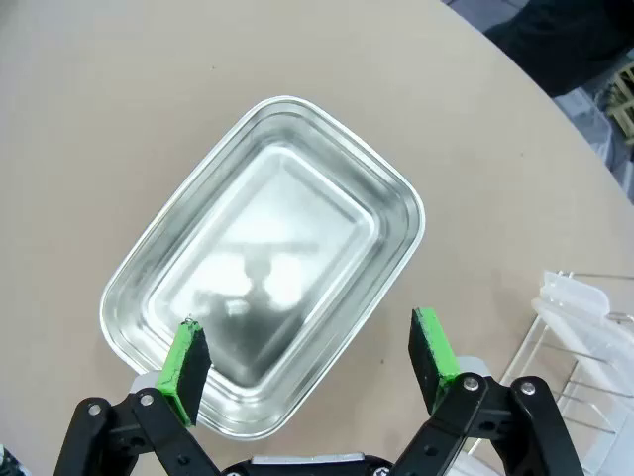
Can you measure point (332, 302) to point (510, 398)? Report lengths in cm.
About 17.1 centimeters, straight-line.

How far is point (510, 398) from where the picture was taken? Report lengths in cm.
I'd estimate 8.6 centimeters.

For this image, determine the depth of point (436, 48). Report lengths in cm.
It's about 30.0 centimeters away.

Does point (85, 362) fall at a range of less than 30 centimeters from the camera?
yes

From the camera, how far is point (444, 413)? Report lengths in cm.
Its depth is about 8.1 centimeters.

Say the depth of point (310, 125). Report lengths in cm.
Roughly 23.7 centimeters.

